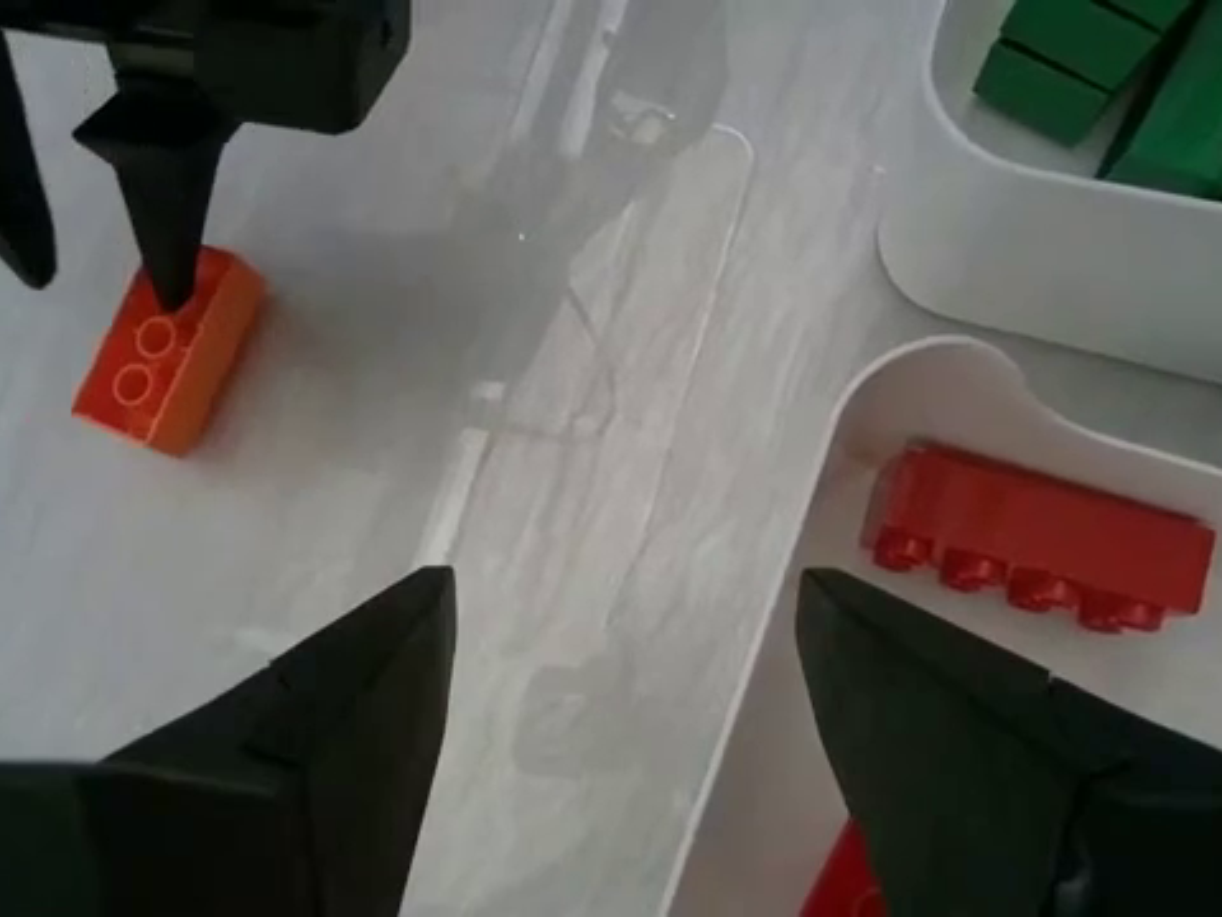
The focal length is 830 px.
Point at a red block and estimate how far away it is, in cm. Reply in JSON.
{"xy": [1042, 533], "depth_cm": 18.3}
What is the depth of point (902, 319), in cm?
23.7
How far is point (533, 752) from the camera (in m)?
0.229
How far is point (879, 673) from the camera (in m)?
0.083
